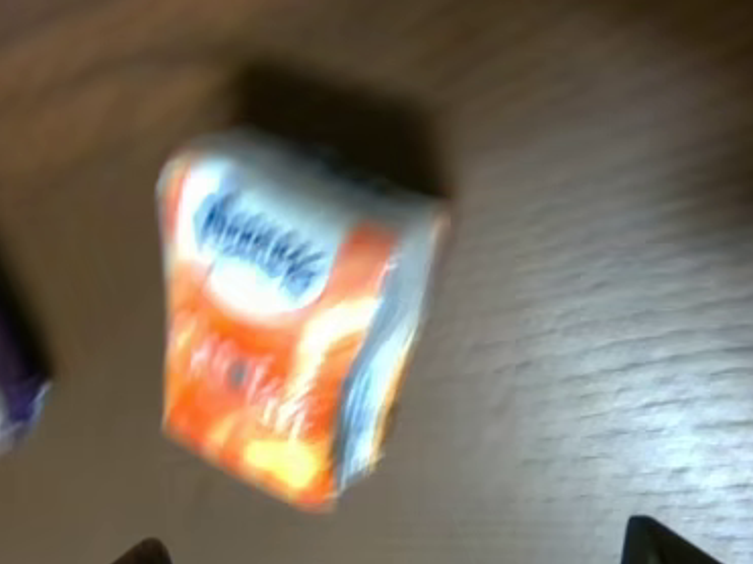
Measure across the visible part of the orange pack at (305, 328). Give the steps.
Actual size ≈ 5.3 cm
Opposite edges: (166, 284), (406, 360)
Size in the image = √((406 - 166)² + (360 - 284)²) = 252 px
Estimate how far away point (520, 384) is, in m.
0.15
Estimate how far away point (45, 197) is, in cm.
18.8
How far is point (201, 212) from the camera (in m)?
0.13
